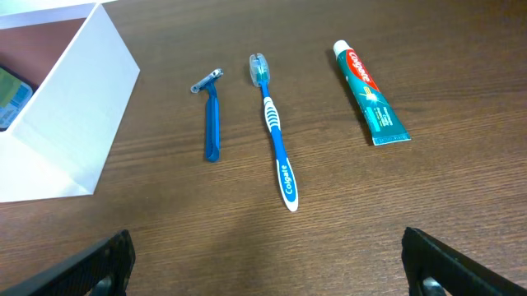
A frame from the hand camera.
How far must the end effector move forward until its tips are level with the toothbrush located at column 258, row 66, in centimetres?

24.4 centimetres

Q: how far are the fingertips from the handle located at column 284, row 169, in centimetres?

14.2 centimetres

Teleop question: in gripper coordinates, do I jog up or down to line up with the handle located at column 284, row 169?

Down

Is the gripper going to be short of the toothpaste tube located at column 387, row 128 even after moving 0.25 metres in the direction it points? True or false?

False

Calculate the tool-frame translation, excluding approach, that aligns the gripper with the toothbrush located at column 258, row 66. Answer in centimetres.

Left by 0.4 centimetres, up by 2.9 centimetres

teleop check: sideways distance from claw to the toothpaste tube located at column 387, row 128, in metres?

Right by 0.115 metres

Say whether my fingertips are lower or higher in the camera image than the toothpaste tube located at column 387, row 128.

Lower

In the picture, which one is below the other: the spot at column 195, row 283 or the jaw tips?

The spot at column 195, row 283

